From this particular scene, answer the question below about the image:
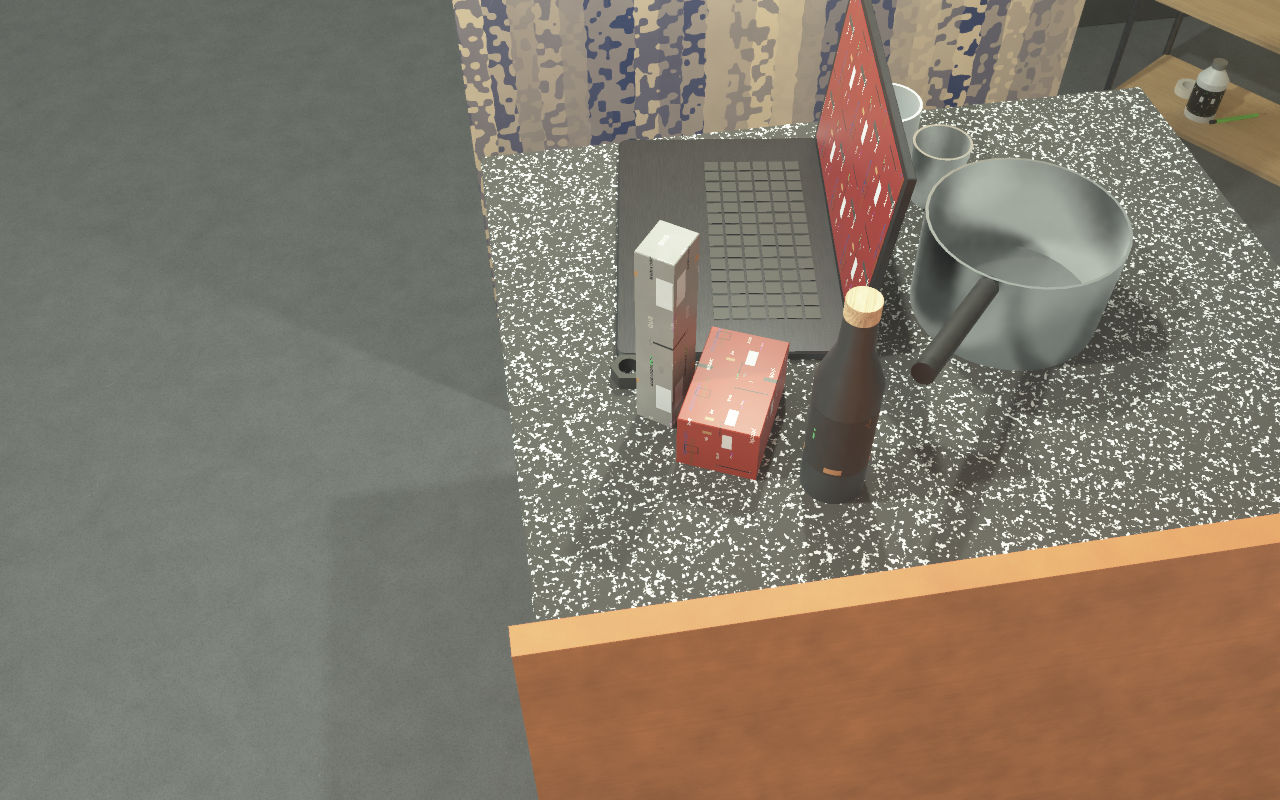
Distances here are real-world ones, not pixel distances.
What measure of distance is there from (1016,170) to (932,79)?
51.2 cm

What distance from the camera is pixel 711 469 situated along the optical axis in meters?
1.098

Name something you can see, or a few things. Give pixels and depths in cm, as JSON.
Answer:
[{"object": "box", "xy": [665, 320], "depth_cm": 102.8}, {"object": "bottle", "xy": [845, 404], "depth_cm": 96.9}]

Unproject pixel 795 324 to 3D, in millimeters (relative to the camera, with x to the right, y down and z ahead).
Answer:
(161, -78, 1209)

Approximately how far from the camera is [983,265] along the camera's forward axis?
127.7 cm

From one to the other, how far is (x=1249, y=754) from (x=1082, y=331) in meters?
0.413

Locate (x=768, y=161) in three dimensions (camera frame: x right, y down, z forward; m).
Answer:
(0.153, -0.283, 1.389)

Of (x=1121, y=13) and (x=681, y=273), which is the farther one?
(x=1121, y=13)

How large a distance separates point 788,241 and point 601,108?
0.468 meters

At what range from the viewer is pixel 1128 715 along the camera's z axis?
87.5 cm

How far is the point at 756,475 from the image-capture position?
1088mm

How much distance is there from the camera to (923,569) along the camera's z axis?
700mm

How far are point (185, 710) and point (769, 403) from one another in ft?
3.636

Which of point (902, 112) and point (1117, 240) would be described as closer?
point (1117, 240)

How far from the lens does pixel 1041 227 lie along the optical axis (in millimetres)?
1268

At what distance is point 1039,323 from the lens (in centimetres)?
112.6

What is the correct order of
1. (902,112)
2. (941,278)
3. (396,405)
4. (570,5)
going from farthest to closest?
(396,405), (570,5), (902,112), (941,278)

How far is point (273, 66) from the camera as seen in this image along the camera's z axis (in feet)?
9.234
